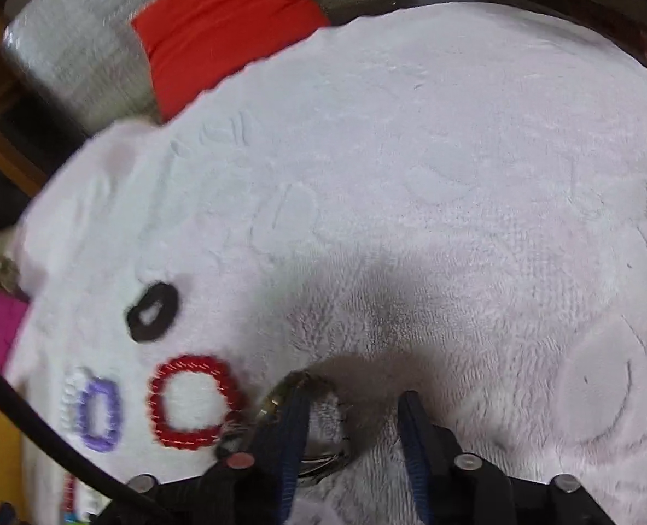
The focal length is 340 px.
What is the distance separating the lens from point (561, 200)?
0.134 m

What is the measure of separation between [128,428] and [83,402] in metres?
0.066

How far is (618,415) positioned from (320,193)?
18.9 cm

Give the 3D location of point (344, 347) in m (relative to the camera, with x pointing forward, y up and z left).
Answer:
(0.141, -0.036, -0.009)

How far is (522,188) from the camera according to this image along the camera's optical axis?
148mm

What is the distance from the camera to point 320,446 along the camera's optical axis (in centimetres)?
11.9

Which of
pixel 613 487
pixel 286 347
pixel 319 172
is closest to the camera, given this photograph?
pixel 613 487

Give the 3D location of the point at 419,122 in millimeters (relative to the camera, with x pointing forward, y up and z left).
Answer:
(204, 95, -61)

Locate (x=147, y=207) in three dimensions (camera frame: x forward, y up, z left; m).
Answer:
(0.314, 0.062, 0.183)

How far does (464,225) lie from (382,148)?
81mm

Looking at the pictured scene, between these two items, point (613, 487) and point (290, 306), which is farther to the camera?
point (290, 306)

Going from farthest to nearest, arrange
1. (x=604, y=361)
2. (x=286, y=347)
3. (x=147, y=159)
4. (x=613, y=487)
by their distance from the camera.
1. (x=147, y=159)
2. (x=286, y=347)
3. (x=604, y=361)
4. (x=613, y=487)

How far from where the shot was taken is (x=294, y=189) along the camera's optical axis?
0.212m

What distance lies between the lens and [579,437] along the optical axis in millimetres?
81

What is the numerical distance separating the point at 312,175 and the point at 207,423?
159 millimetres

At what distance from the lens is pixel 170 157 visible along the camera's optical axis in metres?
0.375

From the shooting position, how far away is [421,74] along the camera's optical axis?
242mm

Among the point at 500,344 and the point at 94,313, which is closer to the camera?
the point at 500,344

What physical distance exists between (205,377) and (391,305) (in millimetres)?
102

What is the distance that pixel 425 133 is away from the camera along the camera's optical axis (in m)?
0.196

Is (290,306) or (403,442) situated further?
(290,306)

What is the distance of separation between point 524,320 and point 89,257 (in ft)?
1.443

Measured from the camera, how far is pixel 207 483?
0.064m
